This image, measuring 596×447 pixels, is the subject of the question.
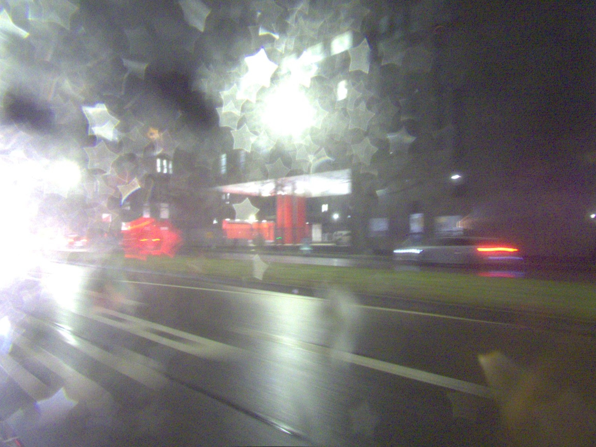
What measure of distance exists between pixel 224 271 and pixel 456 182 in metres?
21.7

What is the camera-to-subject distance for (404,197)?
3019 centimetres

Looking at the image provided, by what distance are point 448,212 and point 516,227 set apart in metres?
4.39

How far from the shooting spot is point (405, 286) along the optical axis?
27.6ft

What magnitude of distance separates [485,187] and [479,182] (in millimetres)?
516

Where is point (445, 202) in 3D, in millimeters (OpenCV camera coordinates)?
(10864, -1532, 28217)

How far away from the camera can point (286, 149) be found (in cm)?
3777

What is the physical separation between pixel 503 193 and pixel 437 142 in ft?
19.3

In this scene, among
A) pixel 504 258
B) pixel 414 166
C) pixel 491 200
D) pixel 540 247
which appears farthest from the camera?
pixel 414 166

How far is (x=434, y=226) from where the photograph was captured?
28.7 metres

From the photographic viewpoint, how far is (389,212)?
1215 inches

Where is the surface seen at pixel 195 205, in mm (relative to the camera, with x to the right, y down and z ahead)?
(-10835, -1885, 38479)

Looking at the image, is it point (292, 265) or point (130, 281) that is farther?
point (292, 265)

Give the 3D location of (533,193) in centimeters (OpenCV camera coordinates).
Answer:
(1511, -186, 2497)

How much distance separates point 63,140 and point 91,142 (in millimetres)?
14015

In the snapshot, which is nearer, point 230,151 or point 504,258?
point 504,258

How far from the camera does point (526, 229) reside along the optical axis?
25113 mm

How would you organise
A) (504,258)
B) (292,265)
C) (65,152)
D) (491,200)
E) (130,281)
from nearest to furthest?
(130,281) → (292,265) → (504,258) → (491,200) → (65,152)

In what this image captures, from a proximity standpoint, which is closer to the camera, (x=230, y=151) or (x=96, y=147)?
(x=230, y=151)

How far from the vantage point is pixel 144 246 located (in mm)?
34318

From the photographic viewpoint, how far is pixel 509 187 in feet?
84.5

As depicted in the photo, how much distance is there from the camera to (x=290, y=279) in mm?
9715

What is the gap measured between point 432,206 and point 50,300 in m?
27.5
